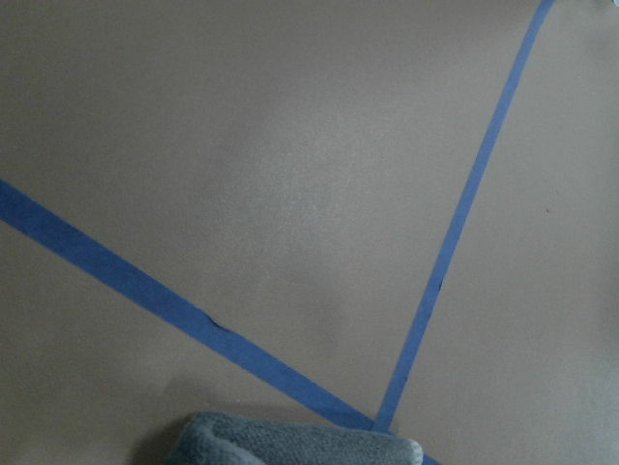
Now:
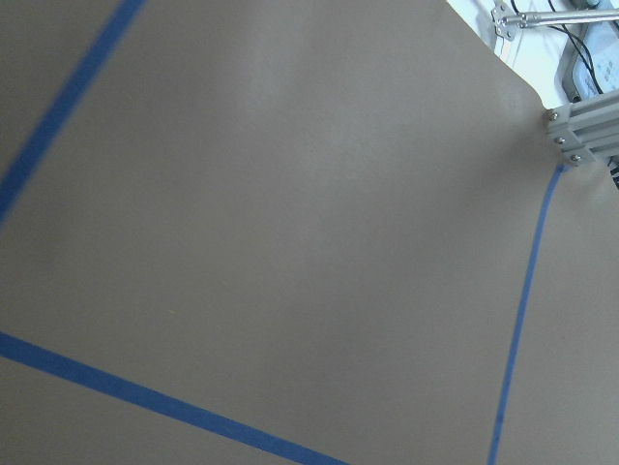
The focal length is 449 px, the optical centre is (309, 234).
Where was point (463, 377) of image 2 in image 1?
[384, 196]
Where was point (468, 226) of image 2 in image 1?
out of view
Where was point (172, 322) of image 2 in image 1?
out of view
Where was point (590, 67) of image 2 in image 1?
out of view
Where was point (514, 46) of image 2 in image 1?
out of view
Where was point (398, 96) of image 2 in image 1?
out of view
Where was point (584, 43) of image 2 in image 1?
out of view
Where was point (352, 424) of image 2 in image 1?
[140, 183]
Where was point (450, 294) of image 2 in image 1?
[374, 60]
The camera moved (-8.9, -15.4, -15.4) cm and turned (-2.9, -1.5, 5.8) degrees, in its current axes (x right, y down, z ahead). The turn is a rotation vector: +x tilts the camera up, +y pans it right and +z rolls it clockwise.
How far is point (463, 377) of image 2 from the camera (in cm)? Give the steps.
Same point in image 1: (384, 196)
Lens distortion: small
Corrected for the turn = (384, 196) rotated by (2.9, 1.5, -5.8) degrees = (391, 165)
Parallax in y = 165 - 377 = -212 px
Pixels from centre = 165 - 234 = -69 px
Depth = (focal length * move down - pixels from centre * move ahead) / parallax = (449 * (-15.4) - (-69) * (-15.4)) / (-212) = (-6914.6 - 1062.6) / (-212) = -7977.2 / (-212) = 37.6 cm
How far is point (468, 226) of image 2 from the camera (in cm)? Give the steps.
Same point in image 1: out of view, so can't triangulate
Estimated depth ~ 39.8 cm
